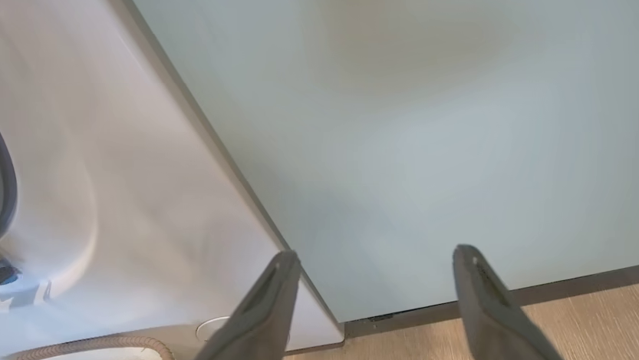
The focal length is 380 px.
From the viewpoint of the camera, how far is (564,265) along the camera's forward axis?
1.189ft

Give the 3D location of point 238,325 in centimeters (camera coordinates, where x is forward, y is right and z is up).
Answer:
(8.0, -1.7, -3.1)

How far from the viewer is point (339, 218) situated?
0.323 meters

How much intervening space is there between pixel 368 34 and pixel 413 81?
0.042 m

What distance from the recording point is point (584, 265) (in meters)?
0.362

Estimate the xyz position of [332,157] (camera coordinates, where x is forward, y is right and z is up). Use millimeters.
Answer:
(280, 10, 16)

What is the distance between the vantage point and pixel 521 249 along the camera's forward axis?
1.134 ft

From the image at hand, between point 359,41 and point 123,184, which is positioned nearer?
point 359,41

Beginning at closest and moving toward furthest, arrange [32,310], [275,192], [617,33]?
[617,33], [275,192], [32,310]

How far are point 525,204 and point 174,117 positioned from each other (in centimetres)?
28.4

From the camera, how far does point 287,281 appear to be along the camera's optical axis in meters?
0.093

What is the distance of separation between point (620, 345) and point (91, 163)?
56.8 cm

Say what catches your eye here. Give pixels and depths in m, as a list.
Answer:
- pale green cabinet door (502, 89): 0.237 m
- washing machine (119, 189): 0.309 m

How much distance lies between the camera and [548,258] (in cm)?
35.5

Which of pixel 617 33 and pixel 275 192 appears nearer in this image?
pixel 617 33

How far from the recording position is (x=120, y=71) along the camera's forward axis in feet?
0.805

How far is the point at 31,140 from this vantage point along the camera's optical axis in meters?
0.306

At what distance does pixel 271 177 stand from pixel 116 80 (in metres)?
0.114
